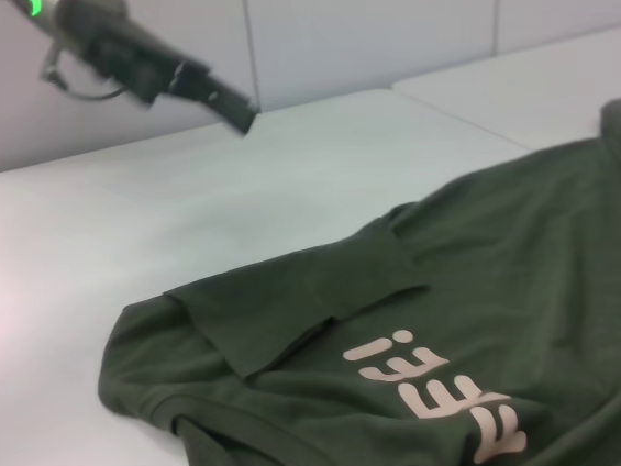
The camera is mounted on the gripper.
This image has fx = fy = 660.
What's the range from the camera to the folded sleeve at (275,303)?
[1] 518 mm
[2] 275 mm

1

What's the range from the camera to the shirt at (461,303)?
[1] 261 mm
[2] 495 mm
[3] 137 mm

2

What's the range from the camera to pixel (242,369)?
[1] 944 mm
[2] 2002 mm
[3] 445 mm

3

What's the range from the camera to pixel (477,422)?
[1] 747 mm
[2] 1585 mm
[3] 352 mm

3

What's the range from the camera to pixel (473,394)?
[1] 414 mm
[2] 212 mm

1

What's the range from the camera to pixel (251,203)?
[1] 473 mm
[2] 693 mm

2

